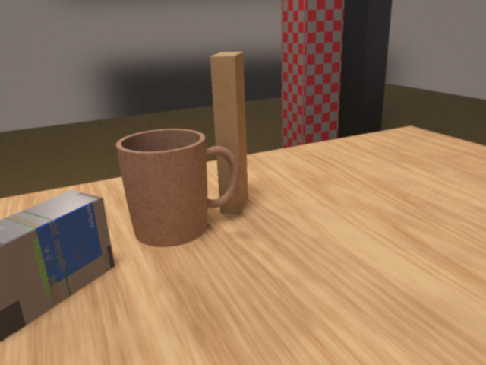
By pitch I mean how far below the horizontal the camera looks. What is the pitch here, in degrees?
22 degrees
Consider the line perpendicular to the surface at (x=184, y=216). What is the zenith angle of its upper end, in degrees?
86 degrees
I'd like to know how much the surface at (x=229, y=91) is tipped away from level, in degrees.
90 degrees
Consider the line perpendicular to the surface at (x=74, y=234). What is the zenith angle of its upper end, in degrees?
90 degrees
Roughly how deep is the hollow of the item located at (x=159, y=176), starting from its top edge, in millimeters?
102 millimeters
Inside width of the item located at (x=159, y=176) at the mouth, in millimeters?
83 millimeters
